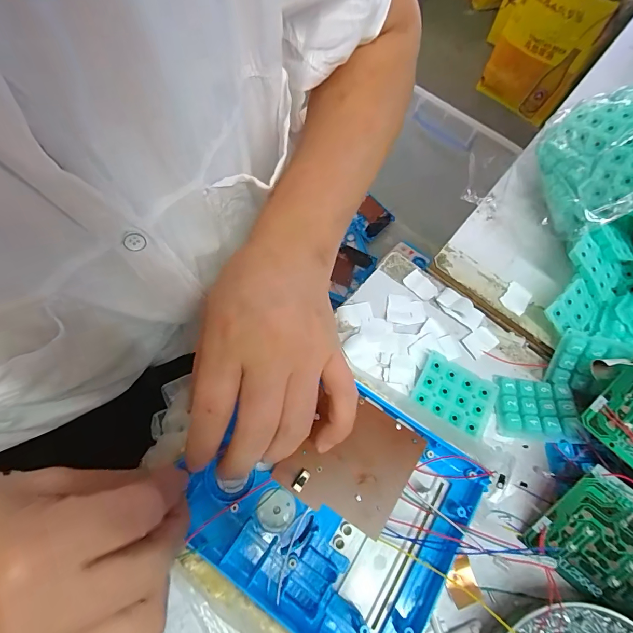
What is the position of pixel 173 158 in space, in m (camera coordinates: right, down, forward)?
(-0.076, -0.084, 0.198)

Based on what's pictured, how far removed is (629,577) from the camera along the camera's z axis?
235mm

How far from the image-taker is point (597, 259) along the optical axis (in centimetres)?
29.9

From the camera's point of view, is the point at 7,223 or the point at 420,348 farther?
the point at 420,348

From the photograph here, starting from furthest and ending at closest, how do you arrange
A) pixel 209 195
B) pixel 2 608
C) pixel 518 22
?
1. pixel 518 22
2. pixel 209 195
3. pixel 2 608

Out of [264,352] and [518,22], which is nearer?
[264,352]

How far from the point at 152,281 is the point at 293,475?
0.473ft

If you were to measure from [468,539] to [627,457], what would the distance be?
12.3 centimetres

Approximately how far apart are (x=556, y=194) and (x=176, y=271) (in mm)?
331

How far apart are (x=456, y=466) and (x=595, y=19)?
1499 millimetres

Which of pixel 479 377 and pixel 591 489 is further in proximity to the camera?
pixel 479 377

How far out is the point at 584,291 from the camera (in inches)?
11.84

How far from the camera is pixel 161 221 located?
0.703 ft

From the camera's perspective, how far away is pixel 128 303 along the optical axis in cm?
21.5

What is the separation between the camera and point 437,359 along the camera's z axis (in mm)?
297

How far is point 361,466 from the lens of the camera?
0.764ft

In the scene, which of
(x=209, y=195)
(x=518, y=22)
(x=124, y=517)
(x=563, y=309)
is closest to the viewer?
(x=124, y=517)

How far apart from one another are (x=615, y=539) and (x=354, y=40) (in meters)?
0.361

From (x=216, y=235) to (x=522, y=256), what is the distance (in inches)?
10.79

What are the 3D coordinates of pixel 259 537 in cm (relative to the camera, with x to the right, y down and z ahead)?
(-3.4, 13.1, 22.0)

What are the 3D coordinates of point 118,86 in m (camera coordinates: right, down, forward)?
(-0.089, -0.104, 0.167)

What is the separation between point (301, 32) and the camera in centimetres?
25.0

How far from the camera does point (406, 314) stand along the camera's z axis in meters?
0.319
